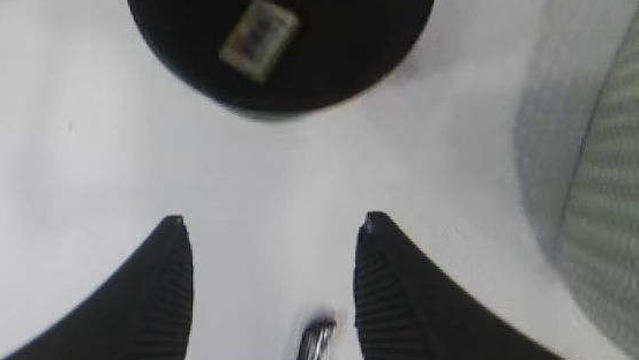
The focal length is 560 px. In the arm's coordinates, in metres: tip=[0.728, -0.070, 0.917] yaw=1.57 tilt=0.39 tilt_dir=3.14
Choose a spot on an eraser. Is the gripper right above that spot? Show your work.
Eraser: at (260, 35)
Going straight down, the gripper lands at: (265, 160)
Offset right in the image ≈ -0.002 m
Offset up in the image ≈ 0.054 m
Image right, in the arm's axes = (cos(yaw), sin(yaw)) = (cos(1.57), sin(1.57)) = (0.001, 1.000)
Image up, in the arm's axes = (-sin(yaw), cos(yaw)) = (-1.000, 0.001)
Move = offset right × image right + offset up × image up = -0.002 × (0.001, 1.000) + 0.054 × (-1.000, 0.001) = (-0.054, -0.002) m
New position = tip + move = (0.728, -0.070) + (-0.054, -0.002) = (0.674, -0.072) m
Distance to move = √((-0.054)² + (-0.002)²) = 0.054 m
Lined up (within 0.02 m)? 0.054 ≥ 0.02, so no
